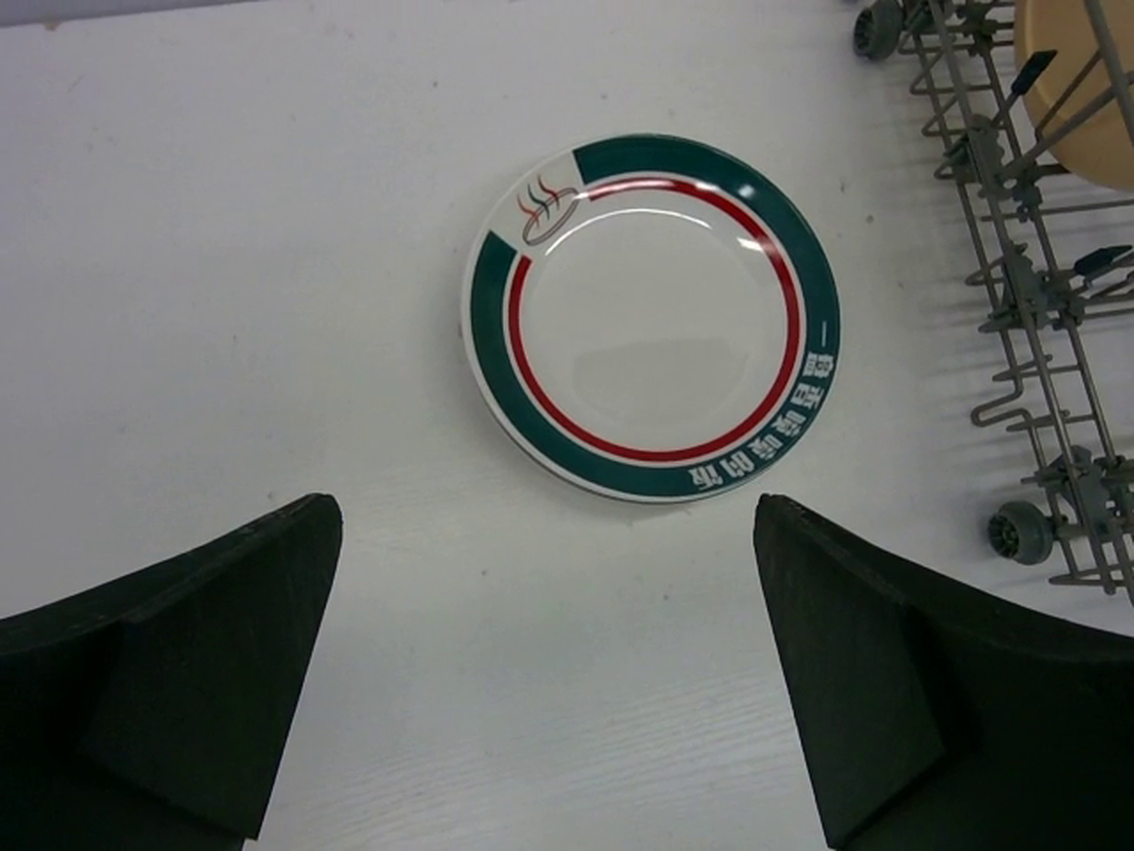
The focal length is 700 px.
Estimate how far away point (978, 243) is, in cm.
40.1
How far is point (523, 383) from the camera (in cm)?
36.3
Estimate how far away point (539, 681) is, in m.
0.368
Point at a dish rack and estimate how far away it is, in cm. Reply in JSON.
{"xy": [1025, 275], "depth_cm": 34.9}
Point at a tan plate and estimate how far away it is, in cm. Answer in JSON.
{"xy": [1095, 151], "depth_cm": 35.6}
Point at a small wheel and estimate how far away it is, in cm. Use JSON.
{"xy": [1021, 536], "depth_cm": 36.9}
